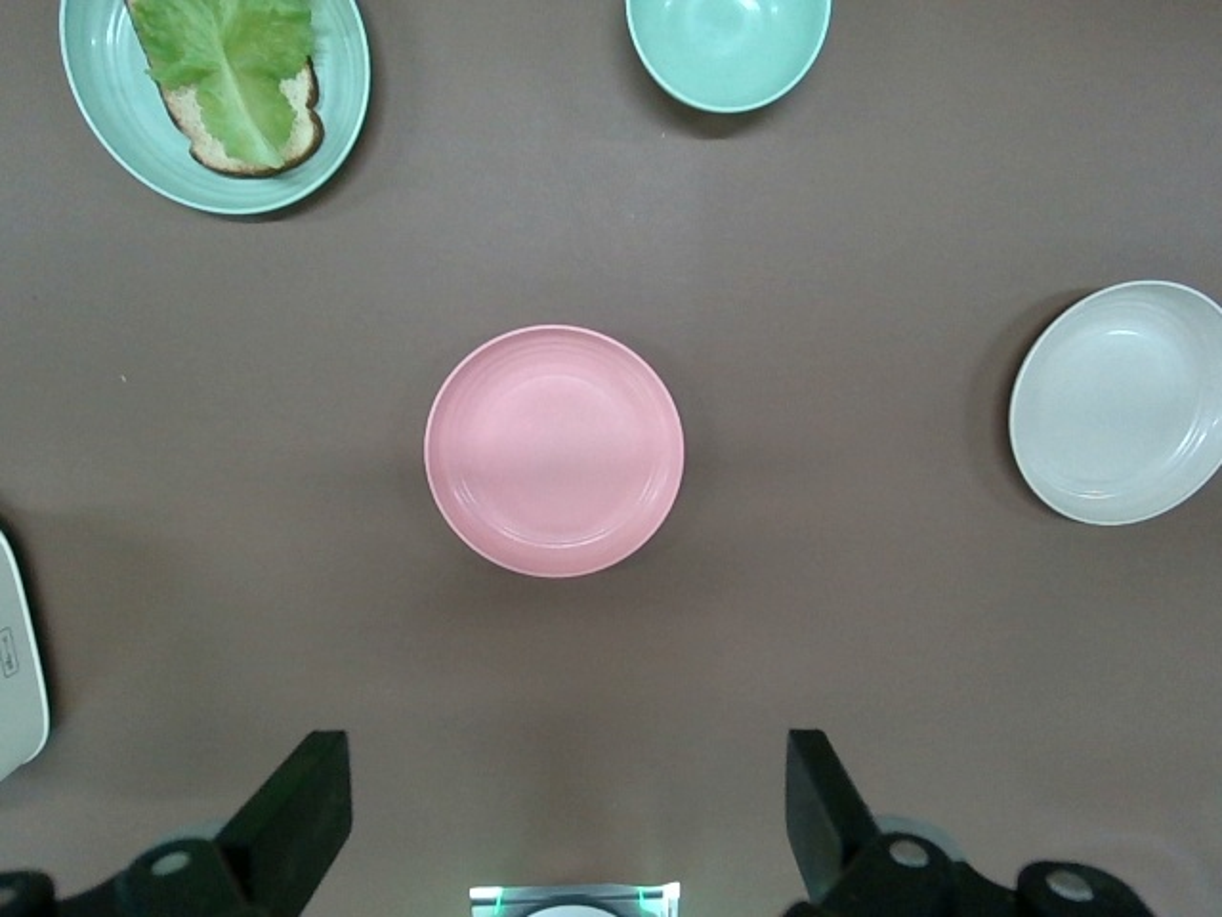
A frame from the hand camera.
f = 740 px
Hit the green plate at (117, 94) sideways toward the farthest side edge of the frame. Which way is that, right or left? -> Right.
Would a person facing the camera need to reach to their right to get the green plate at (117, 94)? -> Yes.
